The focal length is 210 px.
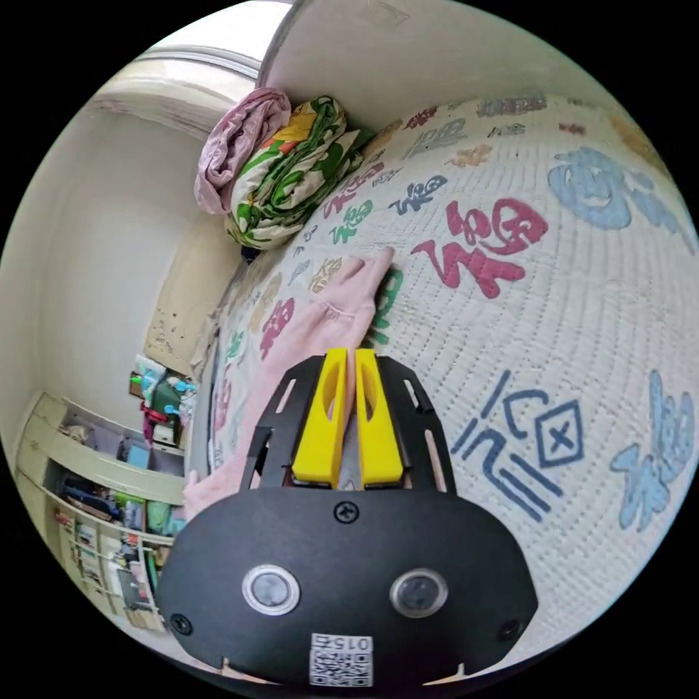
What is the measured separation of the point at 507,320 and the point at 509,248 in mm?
105

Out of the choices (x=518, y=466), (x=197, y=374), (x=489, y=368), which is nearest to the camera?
(x=518, y=466)

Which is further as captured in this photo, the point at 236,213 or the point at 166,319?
the point at 166,319

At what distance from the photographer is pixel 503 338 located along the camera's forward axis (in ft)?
0.574

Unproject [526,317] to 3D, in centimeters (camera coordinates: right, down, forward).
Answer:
(17.6, -4.4, 16.2)

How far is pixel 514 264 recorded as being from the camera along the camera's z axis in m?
0.183

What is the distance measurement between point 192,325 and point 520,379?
3136 mm

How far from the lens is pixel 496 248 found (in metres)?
0.204

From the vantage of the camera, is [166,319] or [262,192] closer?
[262,192]

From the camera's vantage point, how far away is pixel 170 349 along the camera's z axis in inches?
88.74

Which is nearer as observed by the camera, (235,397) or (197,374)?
(235,397)

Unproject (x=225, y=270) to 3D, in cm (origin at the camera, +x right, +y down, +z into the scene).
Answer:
(-155.6, -110.8, 214.1)

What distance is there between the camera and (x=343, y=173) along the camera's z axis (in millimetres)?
804

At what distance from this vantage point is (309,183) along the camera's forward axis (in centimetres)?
77.0

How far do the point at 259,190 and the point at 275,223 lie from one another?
188 millimetres

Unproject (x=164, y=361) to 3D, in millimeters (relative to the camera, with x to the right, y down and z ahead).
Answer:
(-2704, 16, 2279)

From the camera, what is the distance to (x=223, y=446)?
594 millimetres

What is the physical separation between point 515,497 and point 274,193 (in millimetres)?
1211

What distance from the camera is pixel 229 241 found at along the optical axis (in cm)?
200.2

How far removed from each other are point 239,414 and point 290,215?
3.038ft

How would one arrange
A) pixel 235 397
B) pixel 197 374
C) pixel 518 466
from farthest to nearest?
pixel 197 374, pixel 235 397, pixel 518 466

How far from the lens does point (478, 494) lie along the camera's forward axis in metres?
0.144

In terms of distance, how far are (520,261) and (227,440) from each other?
0.822 metres
